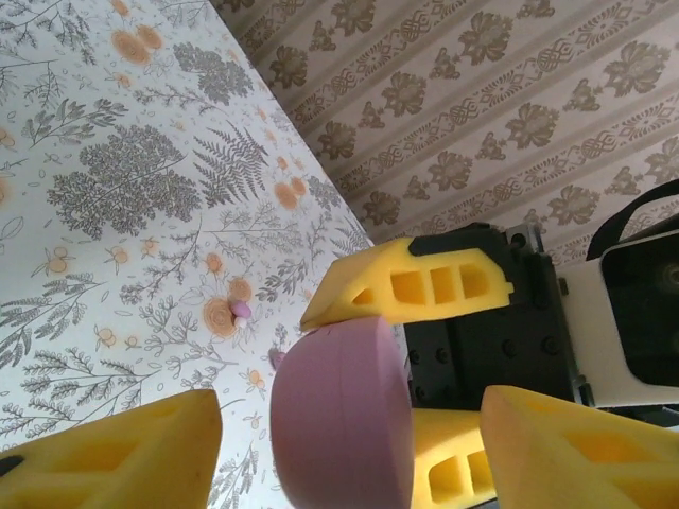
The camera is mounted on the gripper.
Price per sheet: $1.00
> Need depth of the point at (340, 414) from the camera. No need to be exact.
about 9 centimeters
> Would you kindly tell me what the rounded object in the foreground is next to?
The rounded pinkish-purple object is next to yellow gripper-like parts.
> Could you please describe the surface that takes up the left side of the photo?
It is a pale surface printed with grey plants and small orange details.
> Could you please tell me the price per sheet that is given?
$1.00 per sheet
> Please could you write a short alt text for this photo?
Close-up of yellow gripper parts around a pinkish-purple object, with a floral-patterned surface beyond.
